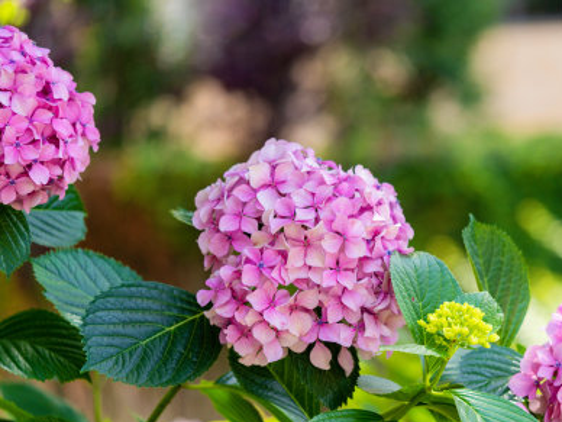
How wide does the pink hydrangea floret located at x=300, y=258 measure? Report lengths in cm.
14.9
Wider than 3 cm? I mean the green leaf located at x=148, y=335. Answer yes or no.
yes
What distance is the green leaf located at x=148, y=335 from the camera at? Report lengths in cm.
105.8
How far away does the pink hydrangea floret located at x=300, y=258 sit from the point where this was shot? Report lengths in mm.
1028
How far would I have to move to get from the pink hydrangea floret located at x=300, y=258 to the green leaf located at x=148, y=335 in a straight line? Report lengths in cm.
12.2
